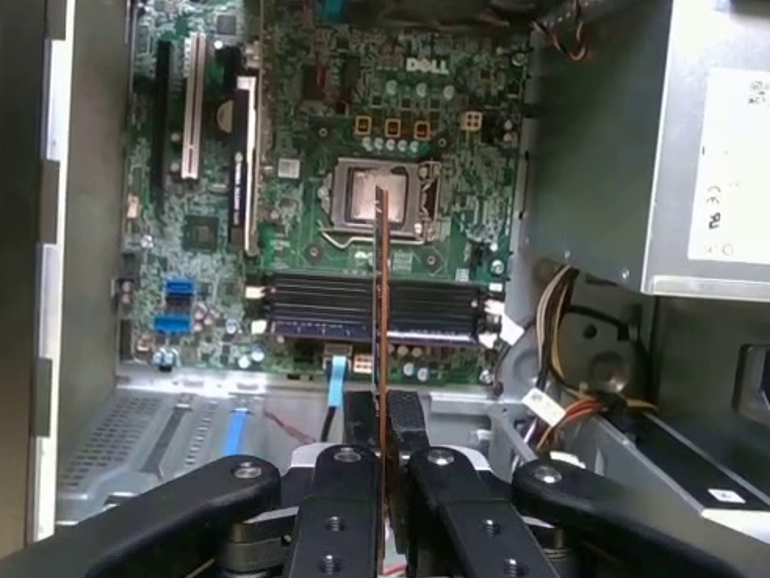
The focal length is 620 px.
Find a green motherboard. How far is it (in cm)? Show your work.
Location: (410, 111)
Edge pixels: (127, 169), (513, 197)
Size in pixels = sqrt((513 - 127)**2 + (197 - 169)**2) = 387 px
Real size ~ 24.3 cm
Depth = focal length * real size / size in pixels = 620 * 24.3 / 387 = 38.9 cm
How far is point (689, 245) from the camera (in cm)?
25.5
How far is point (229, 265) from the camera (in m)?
0.391
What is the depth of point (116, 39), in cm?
35.3
